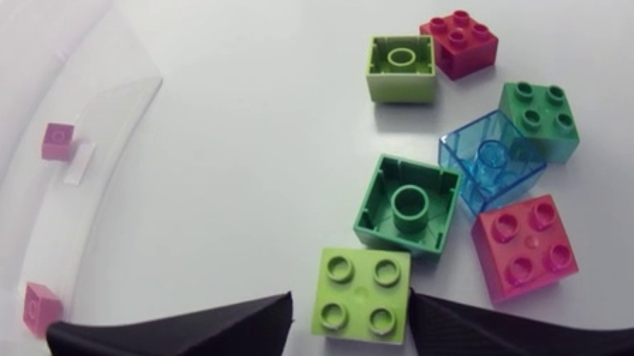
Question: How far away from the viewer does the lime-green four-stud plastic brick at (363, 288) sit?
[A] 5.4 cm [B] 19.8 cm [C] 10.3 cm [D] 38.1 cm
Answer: C

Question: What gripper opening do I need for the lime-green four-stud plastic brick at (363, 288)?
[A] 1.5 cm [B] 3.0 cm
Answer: B

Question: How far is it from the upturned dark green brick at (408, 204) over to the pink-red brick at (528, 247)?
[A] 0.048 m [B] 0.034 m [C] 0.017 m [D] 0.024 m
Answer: A

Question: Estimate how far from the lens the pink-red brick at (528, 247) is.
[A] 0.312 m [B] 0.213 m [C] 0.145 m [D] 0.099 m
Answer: D

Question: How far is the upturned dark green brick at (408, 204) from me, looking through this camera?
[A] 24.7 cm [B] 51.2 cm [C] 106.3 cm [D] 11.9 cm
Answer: D

